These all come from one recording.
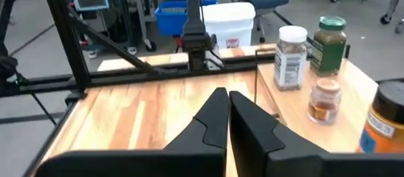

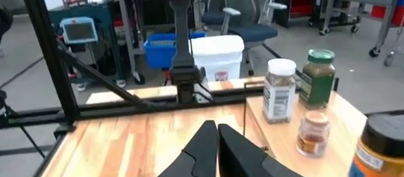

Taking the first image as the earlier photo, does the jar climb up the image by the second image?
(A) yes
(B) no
B
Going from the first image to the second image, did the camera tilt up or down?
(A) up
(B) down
A
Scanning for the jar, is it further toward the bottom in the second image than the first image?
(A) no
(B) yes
B
